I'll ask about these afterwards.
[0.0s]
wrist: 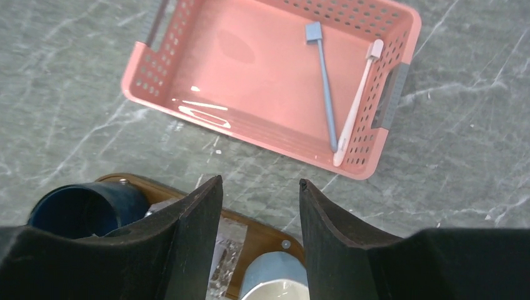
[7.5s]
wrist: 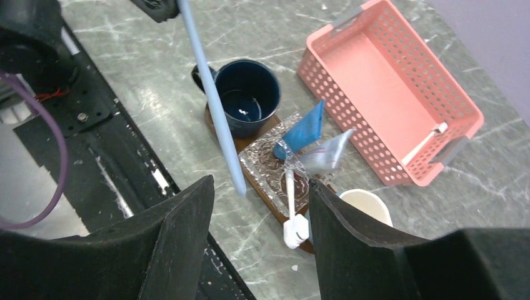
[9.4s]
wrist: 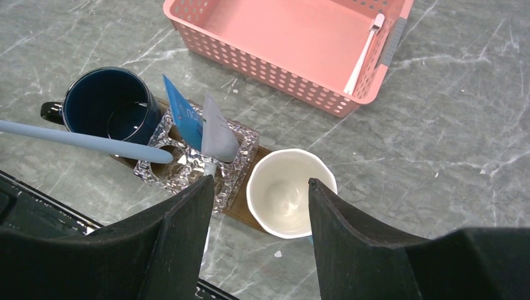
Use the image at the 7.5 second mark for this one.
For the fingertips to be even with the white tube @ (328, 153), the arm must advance 10 cm.
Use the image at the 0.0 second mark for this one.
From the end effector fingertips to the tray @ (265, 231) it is 22 cm.
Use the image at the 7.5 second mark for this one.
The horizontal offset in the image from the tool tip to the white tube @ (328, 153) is 7 cm to the right.
